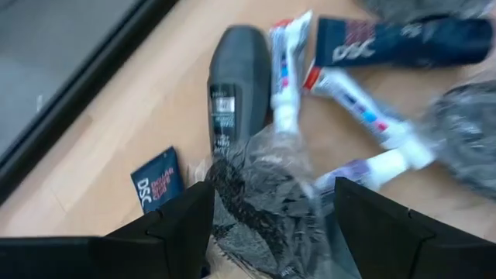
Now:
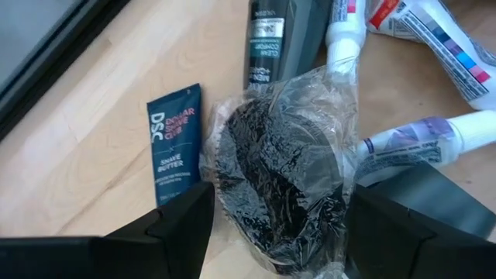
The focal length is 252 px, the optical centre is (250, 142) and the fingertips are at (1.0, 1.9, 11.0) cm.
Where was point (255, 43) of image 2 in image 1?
[215, 116]
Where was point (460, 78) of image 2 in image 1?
[368, 129]
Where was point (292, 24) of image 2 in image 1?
[241, 101]
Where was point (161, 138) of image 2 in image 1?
[150, 200]
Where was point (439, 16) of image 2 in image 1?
[348, 84]
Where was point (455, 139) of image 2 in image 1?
[374, 175]
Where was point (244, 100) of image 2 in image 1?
[214, 160]
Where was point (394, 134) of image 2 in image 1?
[329, 177]
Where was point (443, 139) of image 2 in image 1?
[365, 176]
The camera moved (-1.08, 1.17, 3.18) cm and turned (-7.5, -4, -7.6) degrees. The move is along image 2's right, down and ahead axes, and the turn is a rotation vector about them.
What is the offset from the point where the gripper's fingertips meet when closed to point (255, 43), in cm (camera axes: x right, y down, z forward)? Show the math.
In image 1: (215, 116)
Lens distortion: small
Corrected for the turn = (215, 116) rotated by (7.5, 4, 7.6) degrees = (238, 79)
Parallax in y = 79 - 43 = 36 px
Pixels from centre = 79 - 142 = -63 px
Depth = (focal length * move down - pixels from centre * move ahead) / parallax = (252 * 1.17 - (-63) * 3.18) / 36 = (294.84 - (-200.34)) / 36 = 495.18 / 36 = 13.8 cm
Right of the camera = (x - centre x) * depth / focal length = (255 - 250) * 13.8 / 252 = 0.3 cm
Down from the camera = (y - centre y) * depth / focal length = (43 - 142) * 13.8 / 252 = -5.4 cm
Offset = (right, down, depth) - fingertips = (0.3, -5.4, 13.8) - (1.0, 1.9, 11.0) = (-0.7, -7.3, 2.8) cm
Between the fingers? no
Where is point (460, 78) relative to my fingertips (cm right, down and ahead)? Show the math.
In image 1: (368, 129)
Lens distortion: small
Corrected for the turn = (368, 129) rotated by (7.5, 4, 7.6) degrees = (395, 112)
Parallax in x = 395 - 460 = -65 px
Pixels from centre = 395 - 250 = 145 px
Depth = (focal length * move right - pixels from centre * move ahead) / parallax = (252 * (-1.08) - 145 * 3.18) / (-65) = (-272.16 - 461.1) / (-65) = -733.26 / (-65) = 11.3 cm
Right of the camera ~ 9.6 cm
Down from the camera ~ -2.9 cm
Offset = (right, down, depth) - fingertips = (9.6, -2.9, 11.3) - (1.0, 1.9, 11.0) = (8.6, -4.8, 0.3) cm
Between the fingers? no
